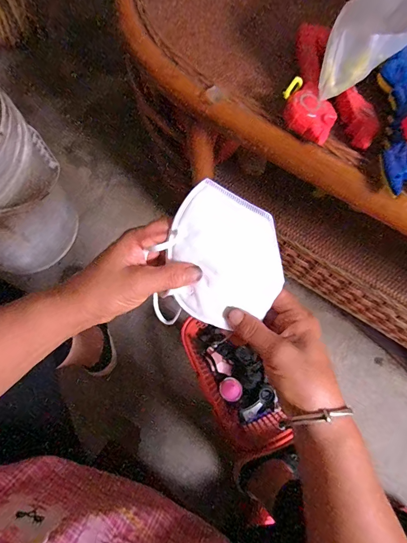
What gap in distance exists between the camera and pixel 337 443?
0.252 metres

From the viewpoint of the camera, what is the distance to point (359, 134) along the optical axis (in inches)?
12.76

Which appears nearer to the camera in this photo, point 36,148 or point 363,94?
point 363,94

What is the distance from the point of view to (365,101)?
0.327m

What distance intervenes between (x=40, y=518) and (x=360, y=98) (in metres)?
0.464

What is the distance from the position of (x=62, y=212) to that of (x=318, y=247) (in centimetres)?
57.8

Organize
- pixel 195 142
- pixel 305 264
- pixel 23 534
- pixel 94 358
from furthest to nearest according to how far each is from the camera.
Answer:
pixel 94 358
pixel 305 264
pixel 195 142
pixel 23 534

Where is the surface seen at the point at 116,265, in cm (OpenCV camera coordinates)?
(-7.3, -0.5, 27.4)

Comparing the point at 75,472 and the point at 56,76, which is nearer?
the point at 75,472

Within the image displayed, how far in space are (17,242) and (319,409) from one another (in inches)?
25.44

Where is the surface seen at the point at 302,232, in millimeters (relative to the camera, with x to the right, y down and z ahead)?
(164, -64, 535)

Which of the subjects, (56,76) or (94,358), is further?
(56,76)

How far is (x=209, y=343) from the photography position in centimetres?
71.6

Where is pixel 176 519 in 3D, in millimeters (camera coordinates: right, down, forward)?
(-26, 243, 318)

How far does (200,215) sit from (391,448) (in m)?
0.729

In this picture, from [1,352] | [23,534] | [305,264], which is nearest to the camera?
[23,534]

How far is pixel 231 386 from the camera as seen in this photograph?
69.6 centimetres

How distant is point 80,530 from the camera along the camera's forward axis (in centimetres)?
24.7

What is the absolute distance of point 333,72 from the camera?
310mm

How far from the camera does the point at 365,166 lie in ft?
1.057

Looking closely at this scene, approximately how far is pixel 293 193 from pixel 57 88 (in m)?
0.766

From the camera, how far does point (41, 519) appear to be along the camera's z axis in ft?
0.798

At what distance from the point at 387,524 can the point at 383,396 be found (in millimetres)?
568
